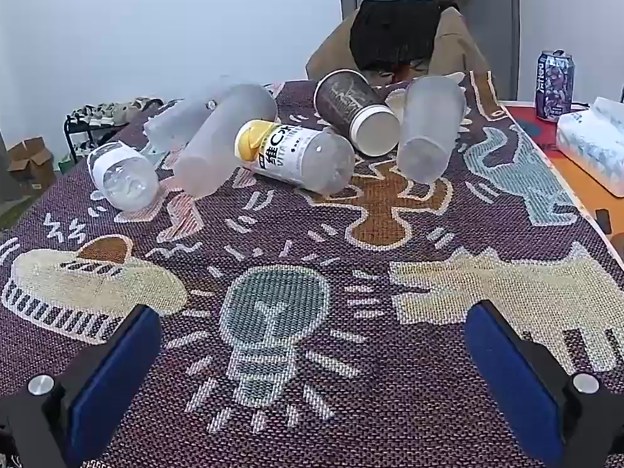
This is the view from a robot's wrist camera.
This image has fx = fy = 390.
Operator: Hit the tissue pack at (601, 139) sideways toward the farthest side edge of the frame. Which way is that, left or right?
Robot: Left
Operator: Always grabbing the leftmost remaining item in view, which of the tissue pack or the dark paper cup at (348, 102) gets picked second?
Robot: The tissue pack
Operator: Want the frosted plastic cup at (435, 102) farther from the image centre? Push it from which side, right or left?
Robot: Left
